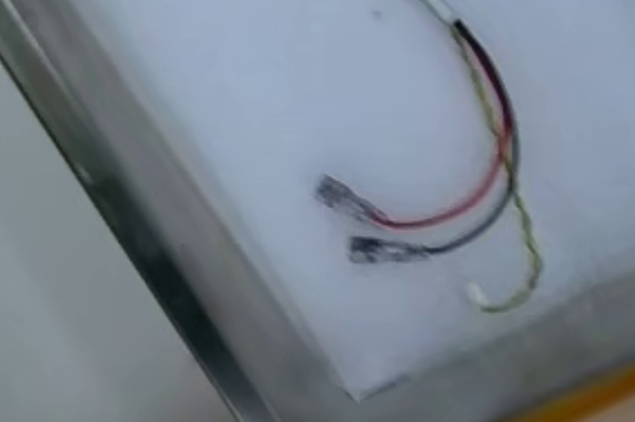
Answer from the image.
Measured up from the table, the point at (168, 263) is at 0.024 meters.
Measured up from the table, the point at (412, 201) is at 0.000 meters.
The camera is 0.253 meters above the table.
